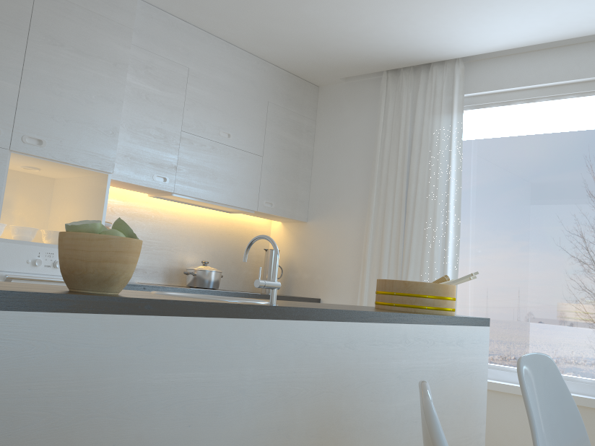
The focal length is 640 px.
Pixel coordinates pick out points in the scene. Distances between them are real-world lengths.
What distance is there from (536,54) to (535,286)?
4.98 feet

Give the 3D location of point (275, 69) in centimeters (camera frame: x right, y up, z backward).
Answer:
(-17, 119, -491)

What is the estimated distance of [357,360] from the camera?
7.30ft

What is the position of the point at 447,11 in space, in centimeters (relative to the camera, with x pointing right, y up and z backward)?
(89, 125, -372)

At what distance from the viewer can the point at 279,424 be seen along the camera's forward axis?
75.3 inches

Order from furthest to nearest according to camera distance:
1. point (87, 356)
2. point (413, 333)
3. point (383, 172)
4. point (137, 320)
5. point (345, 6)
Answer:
point (383, 172), point (345, 6), point (413, 333), point (137, 320), point (87, 356)

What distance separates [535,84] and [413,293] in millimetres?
2033

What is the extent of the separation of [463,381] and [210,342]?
1.57 meters

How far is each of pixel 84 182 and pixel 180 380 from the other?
7.75ft

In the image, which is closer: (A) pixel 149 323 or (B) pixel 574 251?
(A) pixel 149 323

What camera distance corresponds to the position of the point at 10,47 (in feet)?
10.1

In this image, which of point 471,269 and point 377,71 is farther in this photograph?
point 377,71

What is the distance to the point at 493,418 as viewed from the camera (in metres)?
4.06

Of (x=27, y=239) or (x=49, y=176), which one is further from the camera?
(x=49, y=176)

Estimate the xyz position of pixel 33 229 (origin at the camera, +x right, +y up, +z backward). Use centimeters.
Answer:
(-143, -3, -347)

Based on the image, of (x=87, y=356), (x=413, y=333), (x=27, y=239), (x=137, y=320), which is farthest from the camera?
(x=27, y=239)

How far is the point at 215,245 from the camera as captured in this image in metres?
4.96

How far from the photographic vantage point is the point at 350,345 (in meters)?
2.19

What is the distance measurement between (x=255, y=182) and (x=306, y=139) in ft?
2.35

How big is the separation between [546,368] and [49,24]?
285 cm

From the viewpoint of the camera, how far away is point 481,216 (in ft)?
14.3

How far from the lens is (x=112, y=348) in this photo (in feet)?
4.81

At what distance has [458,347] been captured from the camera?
283cm
